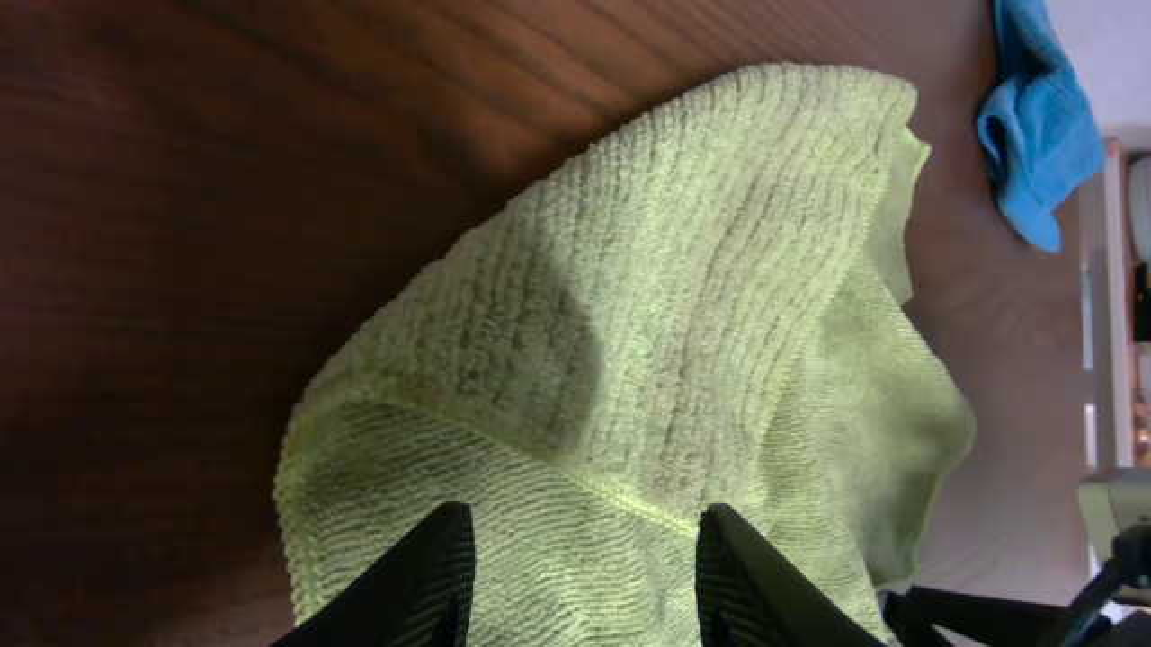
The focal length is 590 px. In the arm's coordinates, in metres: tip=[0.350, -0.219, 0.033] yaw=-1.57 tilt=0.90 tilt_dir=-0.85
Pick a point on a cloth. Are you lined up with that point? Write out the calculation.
Cloth: pixel (650, 358)
Spot straight below the gripper: (458, 495)
Gap right in the picture ≈ 0.055 m
Gap up in the picture ≈ 0.030 m
Picture right, in the arm's axes = (cos(yaw), sin(yaw)) = (cos(-1.57), sin(-1.57)) = (0.001, -1.000)
Picture up, in the arm's axes = (-sin(yaw), cos(yaw)) = (1.000, 0.001)
Move = gap right × picture right + gap up × picture up = 0.055 × (0.001, -1.000) + 0.030 × (1.000, 0.001) = (0.030, -0.055) m
Goal = tip + move = (0.350, -0.219) + (0.030, -0.055) = (0.380, -0.274) m
Length of the move = √(0.030² + (-0.055)²) = 0.063 m
Lined up (within 0.02 m)? 0.063 ≥ 0.02, so no
